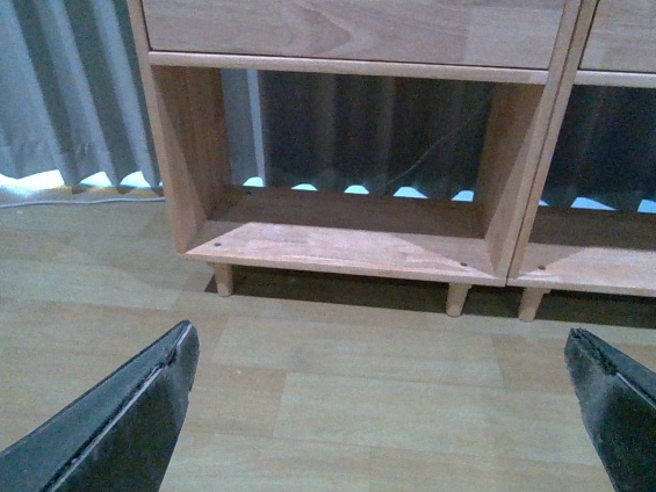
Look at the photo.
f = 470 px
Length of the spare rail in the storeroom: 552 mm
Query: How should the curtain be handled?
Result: Grip a fold of the fabric gently and draw it sideways without yanking.
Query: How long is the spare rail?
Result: 552 mm
Query: What's the depth of pixel column 620, row 376 in this frame?
Result: 8.3 cm
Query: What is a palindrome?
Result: A palindrome is a word or phrase that reads the same forwards and backwards.
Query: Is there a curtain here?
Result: Yes, a pleated curtain hangs behind the furniture.
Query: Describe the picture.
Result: A low wooden furniture unit on short legs stands on a wood-look floor in front of a pleated curtain, with dark gripper parts at the lower edges.
